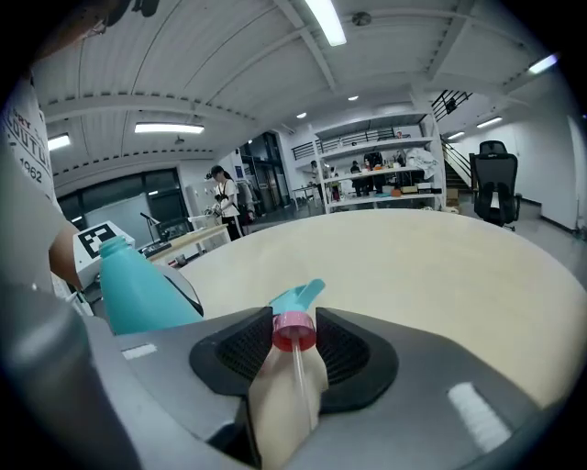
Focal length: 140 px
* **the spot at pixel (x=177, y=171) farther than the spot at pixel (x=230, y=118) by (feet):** 2.6
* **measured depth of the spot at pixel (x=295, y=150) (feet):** 18.8
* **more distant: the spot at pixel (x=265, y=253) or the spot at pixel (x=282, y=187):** spot at pixel (x=282, y=187)
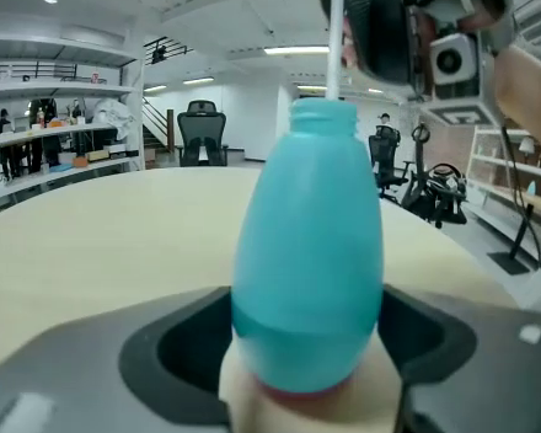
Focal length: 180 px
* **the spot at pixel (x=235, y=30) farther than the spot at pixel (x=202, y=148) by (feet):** 1.6
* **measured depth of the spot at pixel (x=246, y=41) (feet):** 9.3
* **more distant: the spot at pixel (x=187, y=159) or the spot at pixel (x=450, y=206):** spot at pixel (x=187, y=159)
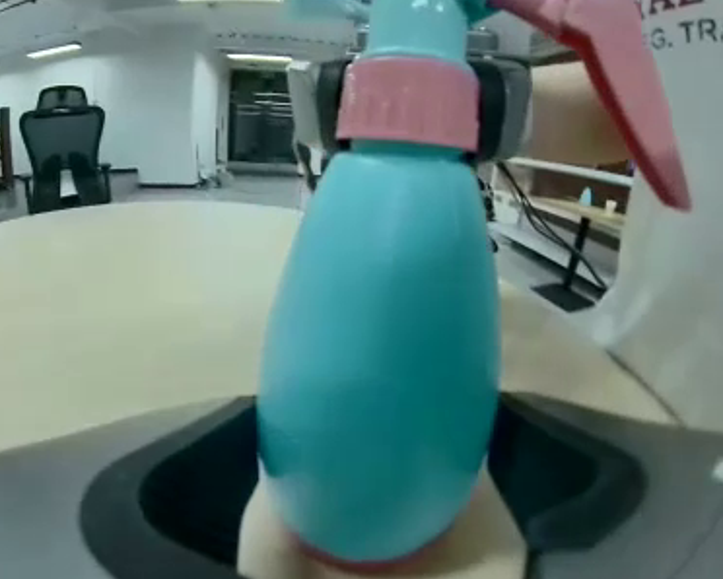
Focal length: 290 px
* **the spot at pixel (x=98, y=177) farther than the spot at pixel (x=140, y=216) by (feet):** 3.2
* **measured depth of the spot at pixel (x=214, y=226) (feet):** 1.4
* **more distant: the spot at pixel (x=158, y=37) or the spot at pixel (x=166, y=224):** spot at pixel (x=158, y=37)
